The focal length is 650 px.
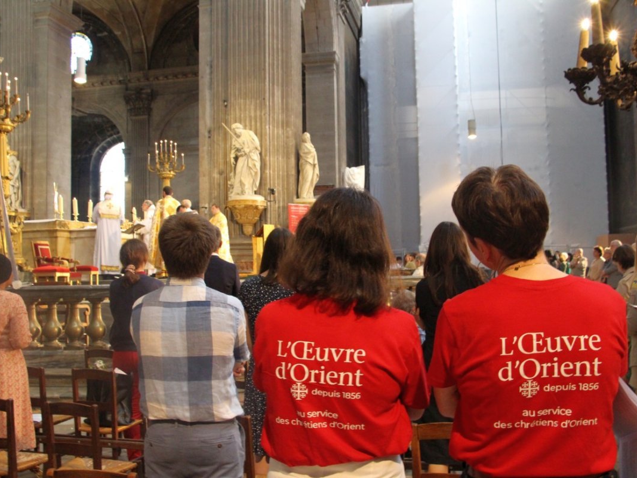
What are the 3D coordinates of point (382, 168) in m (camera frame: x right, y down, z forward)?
(2.05, -2.23, 20.76)

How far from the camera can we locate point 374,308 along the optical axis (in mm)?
1549

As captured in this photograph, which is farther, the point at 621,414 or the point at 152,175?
the point at 152,175

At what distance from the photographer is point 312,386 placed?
1537 millimetres

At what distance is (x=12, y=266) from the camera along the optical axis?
3548mm

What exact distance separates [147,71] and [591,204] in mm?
16069

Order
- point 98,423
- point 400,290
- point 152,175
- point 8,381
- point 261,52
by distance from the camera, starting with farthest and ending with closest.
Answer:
point 152,175 → point 261,52 → point 8,381 → point 98,423 → point 400,290

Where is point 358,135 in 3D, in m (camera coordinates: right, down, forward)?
(1.42, -3.65, 23.09)

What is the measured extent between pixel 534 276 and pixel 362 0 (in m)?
23.1

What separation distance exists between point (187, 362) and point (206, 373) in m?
0.07

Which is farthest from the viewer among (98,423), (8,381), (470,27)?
(470,27)

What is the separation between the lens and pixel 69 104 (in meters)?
15.9

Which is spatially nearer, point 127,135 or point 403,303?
point 403,303

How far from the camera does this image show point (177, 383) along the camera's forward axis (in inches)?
85.1

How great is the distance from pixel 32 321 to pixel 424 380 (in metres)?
5.64

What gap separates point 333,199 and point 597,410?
77cm

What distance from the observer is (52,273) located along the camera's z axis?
1121cm

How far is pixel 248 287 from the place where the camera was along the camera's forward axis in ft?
8.96

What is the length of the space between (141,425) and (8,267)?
1.06 meters

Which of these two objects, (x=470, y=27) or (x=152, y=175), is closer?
(x=470, y=27)

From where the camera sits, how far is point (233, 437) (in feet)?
7.16

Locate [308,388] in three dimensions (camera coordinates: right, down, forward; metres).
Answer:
(-0.02, 0.35, 1.54)

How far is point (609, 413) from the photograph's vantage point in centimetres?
145
